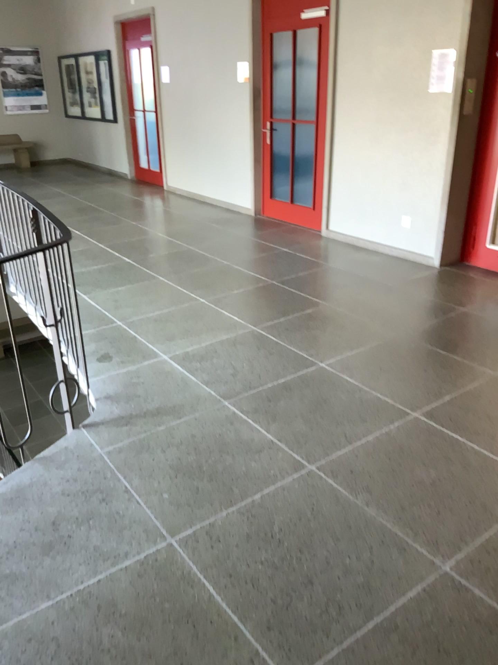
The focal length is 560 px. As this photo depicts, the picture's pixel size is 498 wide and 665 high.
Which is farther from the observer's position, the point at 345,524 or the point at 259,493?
the point at 259,493

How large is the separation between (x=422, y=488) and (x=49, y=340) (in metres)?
1.74

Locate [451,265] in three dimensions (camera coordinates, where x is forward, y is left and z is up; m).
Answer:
(4.92, -1.80, 0.53)

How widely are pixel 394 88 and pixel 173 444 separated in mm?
3878

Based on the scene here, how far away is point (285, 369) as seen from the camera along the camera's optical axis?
3.26 metres

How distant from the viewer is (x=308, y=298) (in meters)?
4.28

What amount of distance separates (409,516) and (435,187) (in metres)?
3.36

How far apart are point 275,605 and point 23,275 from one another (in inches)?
131

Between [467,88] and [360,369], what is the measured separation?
8.72 feet

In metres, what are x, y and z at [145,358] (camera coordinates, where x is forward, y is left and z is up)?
(3.39, 0.63, -0.20)

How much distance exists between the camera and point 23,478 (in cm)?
237

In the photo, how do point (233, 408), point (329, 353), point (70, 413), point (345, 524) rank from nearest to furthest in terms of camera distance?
point (345, 524), point (70, 413), point (233, 408), point (329, 353)

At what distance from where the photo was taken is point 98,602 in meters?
1.79

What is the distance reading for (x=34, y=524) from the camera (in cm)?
211

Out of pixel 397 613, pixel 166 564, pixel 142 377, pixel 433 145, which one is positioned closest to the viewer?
pixel 397 613

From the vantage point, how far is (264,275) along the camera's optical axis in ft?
15.8

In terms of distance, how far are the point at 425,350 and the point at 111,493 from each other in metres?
2.09

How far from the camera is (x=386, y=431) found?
266 centimetres

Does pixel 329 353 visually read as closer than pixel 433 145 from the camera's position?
Yes

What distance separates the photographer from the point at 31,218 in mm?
3686

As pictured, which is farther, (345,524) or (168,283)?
(168,283)

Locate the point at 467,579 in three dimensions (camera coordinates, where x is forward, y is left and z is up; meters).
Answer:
(1.86, -0.73, -0.85)

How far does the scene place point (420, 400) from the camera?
9.55ft
